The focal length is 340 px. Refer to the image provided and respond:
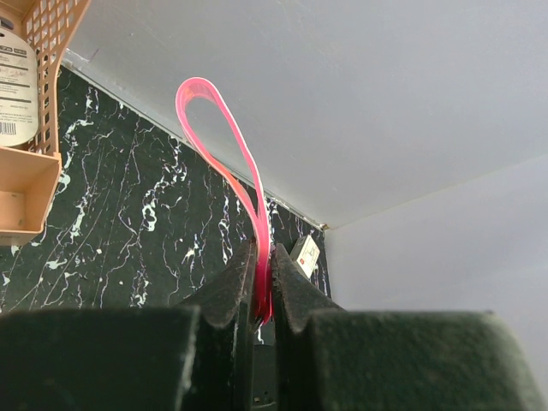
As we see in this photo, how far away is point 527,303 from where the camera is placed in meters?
0.647

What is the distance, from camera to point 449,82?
58.5 centimetres

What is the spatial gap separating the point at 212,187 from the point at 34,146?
319mm

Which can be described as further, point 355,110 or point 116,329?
point 355,110

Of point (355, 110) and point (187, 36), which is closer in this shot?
point (187, 36)

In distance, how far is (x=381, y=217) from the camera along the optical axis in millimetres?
923

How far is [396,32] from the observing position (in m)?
0.506

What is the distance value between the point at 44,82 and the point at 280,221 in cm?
53.9

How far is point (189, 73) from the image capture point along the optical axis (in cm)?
54.5

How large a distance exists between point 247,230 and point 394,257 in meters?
0.409

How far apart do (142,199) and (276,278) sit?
450mm

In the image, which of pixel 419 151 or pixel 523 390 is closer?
pixel 523 390

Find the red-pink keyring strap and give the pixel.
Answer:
(225, 128)

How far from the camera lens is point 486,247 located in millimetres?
730

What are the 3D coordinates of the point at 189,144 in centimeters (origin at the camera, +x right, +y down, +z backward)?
(-15.3, -12.4, -65.5)

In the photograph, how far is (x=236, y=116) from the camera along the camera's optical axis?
62.8cm

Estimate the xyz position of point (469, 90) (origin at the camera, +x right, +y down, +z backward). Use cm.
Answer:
(36.4, -21.1, -59.8)

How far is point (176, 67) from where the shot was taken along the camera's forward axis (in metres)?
0.534
